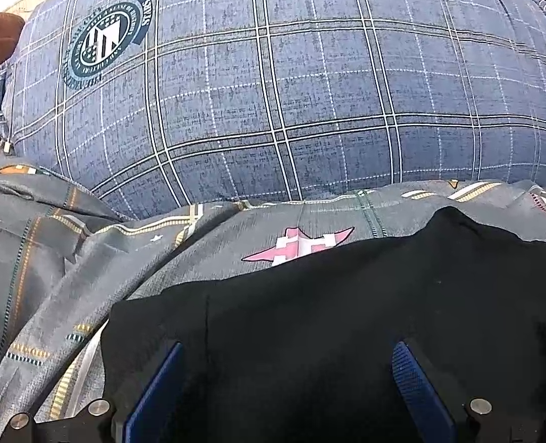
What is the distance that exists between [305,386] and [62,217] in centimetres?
34.0

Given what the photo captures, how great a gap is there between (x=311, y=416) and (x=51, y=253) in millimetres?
316

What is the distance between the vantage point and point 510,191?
0.309 m

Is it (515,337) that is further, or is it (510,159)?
(510,159)

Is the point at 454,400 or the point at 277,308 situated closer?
the point at 454,400

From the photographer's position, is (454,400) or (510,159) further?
(510,159)

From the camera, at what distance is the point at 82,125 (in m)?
0.369

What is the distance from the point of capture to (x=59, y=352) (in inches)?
6.54

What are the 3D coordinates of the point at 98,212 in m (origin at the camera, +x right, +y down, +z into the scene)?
(-0.241, -0.018, 0.382)

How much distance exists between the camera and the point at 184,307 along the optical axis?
15.3cm

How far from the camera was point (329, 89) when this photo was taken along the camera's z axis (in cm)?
38.4

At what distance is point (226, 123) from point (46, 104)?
0.960 ft

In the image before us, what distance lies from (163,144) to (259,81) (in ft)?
0.486

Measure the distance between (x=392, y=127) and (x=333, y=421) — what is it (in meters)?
0.388

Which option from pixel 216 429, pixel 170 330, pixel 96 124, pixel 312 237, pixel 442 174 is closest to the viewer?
pixel 216 429

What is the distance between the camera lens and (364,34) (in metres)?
0.375

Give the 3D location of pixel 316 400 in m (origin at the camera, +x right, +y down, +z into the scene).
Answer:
(0.017, 0.071, 0.109)

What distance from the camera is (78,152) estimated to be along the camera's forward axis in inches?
14.72

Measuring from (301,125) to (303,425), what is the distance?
13.91 inches

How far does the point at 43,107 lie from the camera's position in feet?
1.179

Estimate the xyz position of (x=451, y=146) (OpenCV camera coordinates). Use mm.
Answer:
(265, -122, 407)

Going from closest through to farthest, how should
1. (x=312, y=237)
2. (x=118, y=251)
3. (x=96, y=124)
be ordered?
(x=312, y=237) → (x=118, y=251) → (x=96, y=124)

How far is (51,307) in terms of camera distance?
22.1 cm
